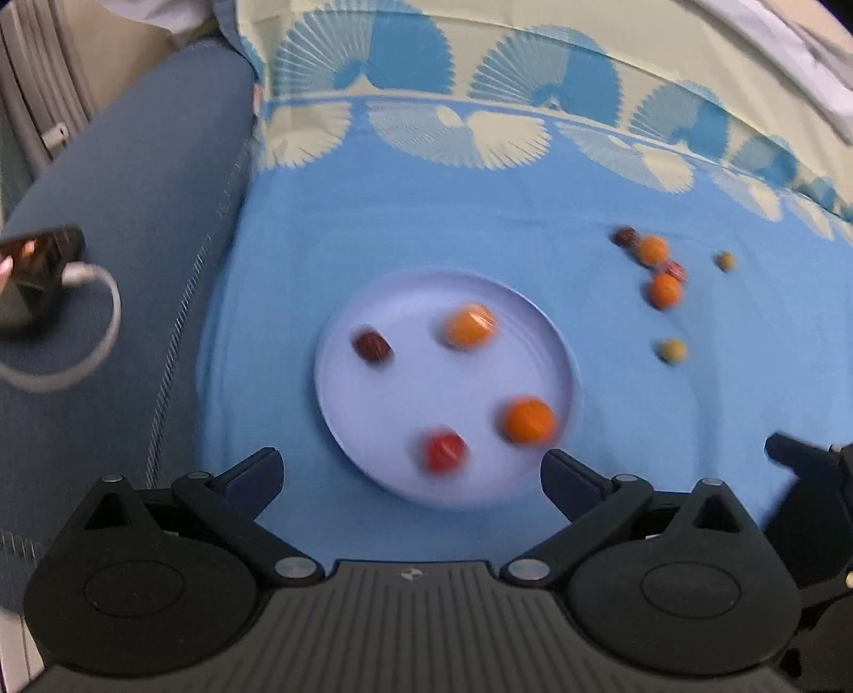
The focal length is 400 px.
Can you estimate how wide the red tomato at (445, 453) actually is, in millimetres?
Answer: 28 mm.
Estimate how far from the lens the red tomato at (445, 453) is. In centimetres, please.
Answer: 25.6 cm.
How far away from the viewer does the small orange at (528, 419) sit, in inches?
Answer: 10.6 in.
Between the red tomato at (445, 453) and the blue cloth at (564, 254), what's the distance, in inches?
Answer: 10.4 in.
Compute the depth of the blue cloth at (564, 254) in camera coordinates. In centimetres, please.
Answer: 39.7 cm.
